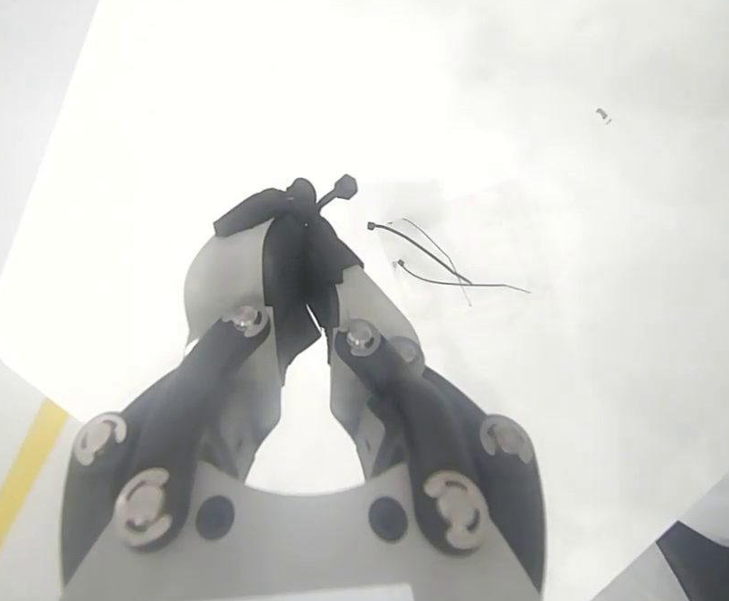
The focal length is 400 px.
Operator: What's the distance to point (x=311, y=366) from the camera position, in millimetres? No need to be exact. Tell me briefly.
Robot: It's 359 mm away.
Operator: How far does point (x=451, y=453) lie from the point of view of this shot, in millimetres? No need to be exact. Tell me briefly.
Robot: Around 76 mm.
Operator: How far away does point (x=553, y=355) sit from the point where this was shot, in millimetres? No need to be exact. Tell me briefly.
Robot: About 333 mm from the camera.
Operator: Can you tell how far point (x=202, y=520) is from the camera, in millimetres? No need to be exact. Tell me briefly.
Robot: Around 63 mm.
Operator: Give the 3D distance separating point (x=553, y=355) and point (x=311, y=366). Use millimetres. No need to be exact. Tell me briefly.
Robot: About 186 mm, straight-line.
